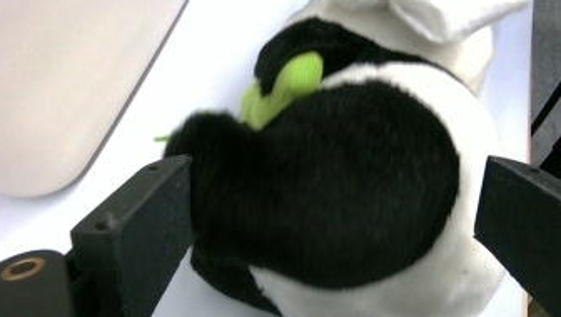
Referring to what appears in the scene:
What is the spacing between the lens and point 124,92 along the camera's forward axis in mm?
270

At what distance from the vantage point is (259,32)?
12.59 inches

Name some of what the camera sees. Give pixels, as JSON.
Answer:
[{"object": "panda", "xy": [351, 184]}]

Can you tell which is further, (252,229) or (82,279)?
(252,229)

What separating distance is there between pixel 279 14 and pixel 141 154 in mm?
175

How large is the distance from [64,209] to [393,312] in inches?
8.74

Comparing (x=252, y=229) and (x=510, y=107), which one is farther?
(x=510, y=107)

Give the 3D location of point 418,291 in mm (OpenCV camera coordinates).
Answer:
(44, 42, 113)

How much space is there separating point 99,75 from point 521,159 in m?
0.307

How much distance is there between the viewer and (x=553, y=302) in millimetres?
69

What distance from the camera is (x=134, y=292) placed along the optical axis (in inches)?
2.75

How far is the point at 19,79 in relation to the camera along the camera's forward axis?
18.1cm

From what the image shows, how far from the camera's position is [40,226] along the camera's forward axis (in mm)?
242

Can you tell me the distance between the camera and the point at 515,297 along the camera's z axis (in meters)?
0.222

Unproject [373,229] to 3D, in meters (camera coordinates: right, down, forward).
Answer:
(0.025, 0.019, 0.098)

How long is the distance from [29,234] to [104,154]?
67 millimetres

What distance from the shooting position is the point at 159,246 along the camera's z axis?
3.13 inches

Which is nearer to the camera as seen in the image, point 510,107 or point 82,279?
point 82,279
